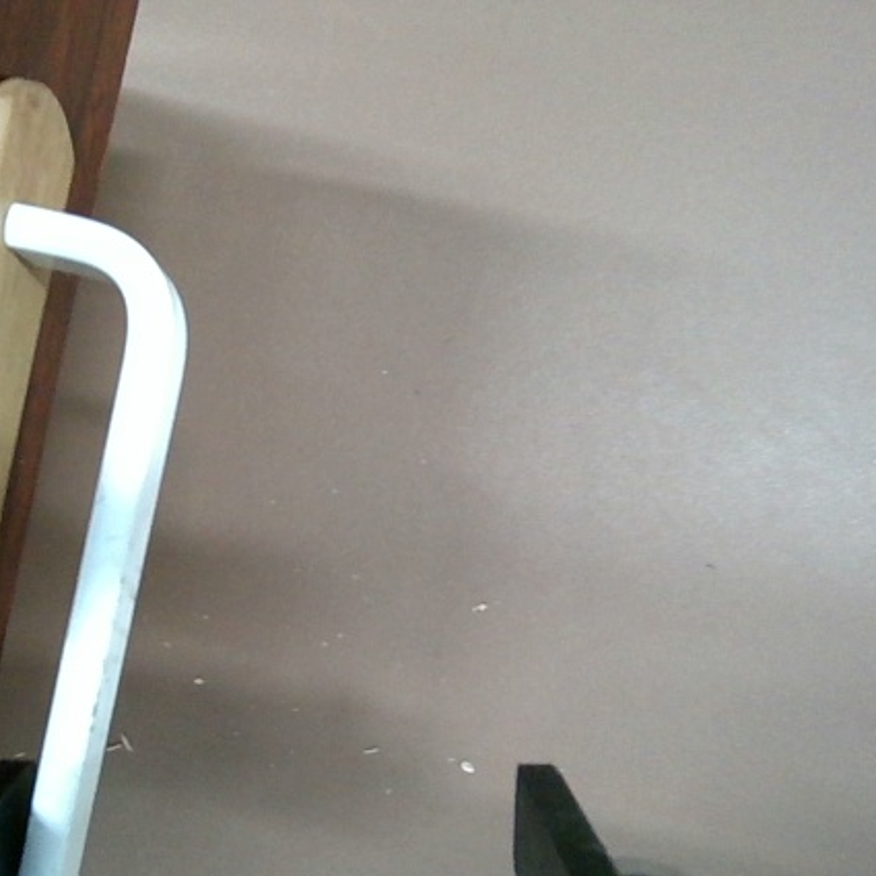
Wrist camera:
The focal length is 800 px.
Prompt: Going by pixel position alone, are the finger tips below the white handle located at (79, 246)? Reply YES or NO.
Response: YES.

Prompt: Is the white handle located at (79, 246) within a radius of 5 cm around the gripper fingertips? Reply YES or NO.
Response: NO.

